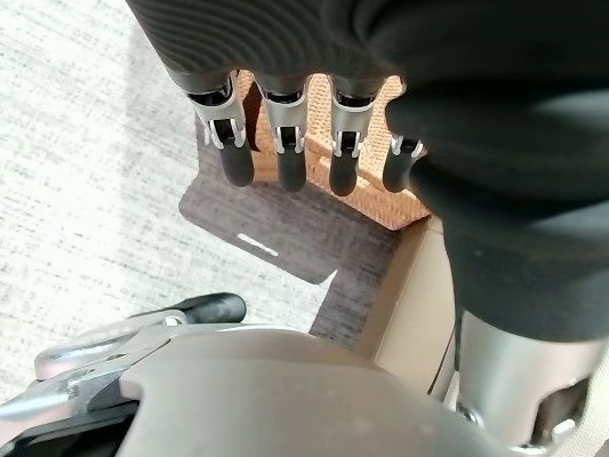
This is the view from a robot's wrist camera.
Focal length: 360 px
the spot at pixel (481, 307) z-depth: 3 inches
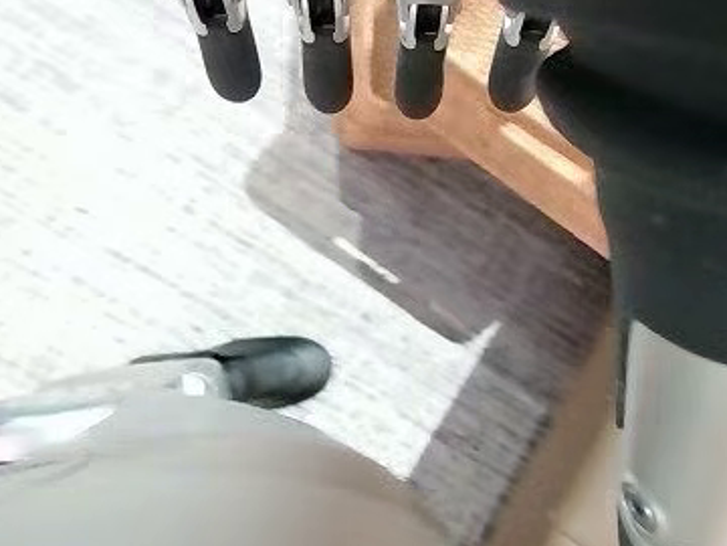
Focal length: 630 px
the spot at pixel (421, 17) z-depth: 6 inches
